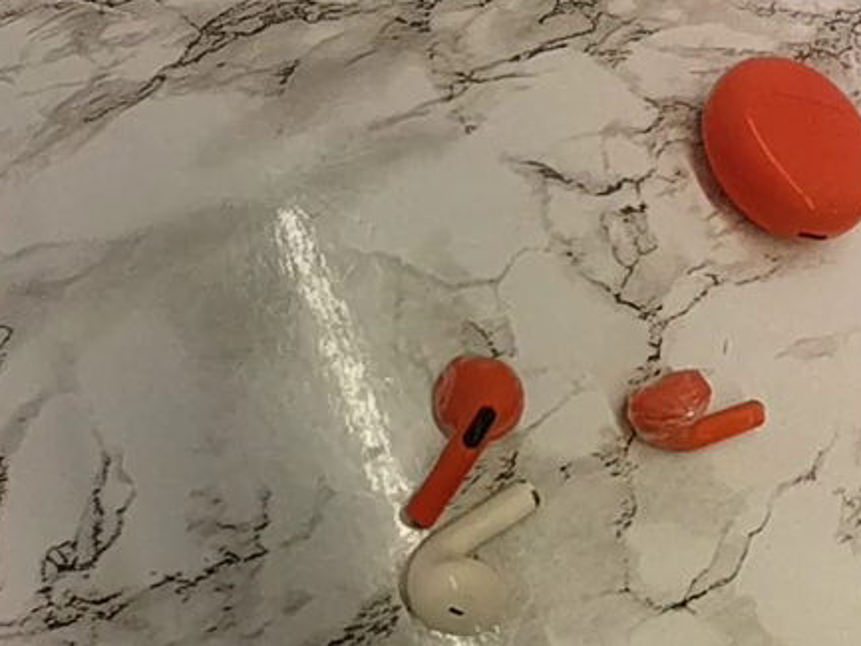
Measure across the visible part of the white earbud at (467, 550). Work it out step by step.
True span ≈ 2.6 cm
Edge pixels: (442, 631), (484, 501)
Span in the image = √((484 - 442)² + (631 - 501)²) = 137 px
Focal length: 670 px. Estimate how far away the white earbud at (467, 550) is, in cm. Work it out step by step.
Depth = focal length · true span / span in the image = 670 · 2.6 / 137 = 12.7 cm
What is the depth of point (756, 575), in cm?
12.9
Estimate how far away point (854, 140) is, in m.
0.139
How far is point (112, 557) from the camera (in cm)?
11.1
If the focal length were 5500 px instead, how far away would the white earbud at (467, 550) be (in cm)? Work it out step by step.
Depth = focal length · true span / span in the image = 5500 · 2.6 / 137 = 104.4 cm
